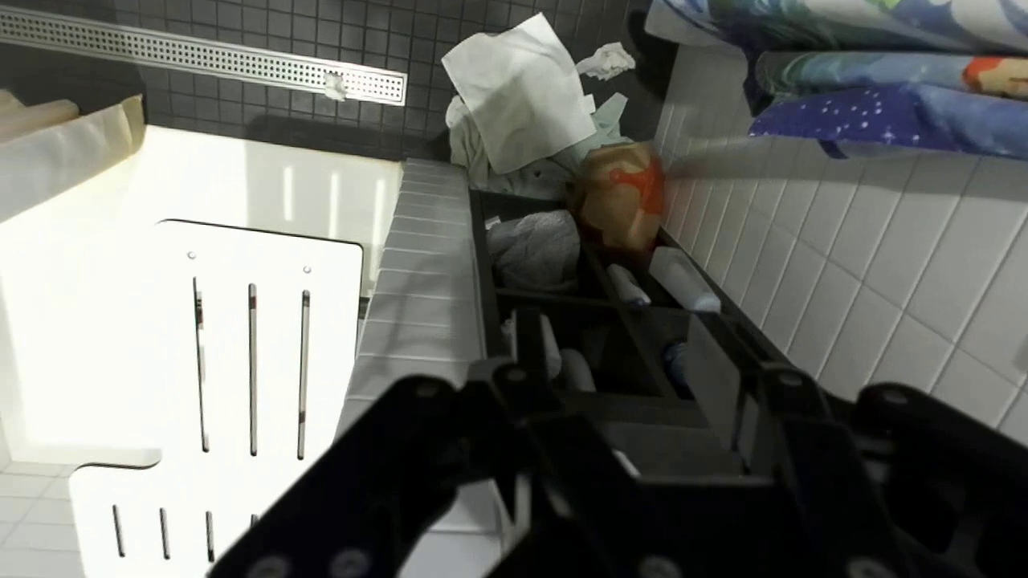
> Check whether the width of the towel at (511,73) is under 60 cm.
yes
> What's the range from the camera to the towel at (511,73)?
about 136.6 cm
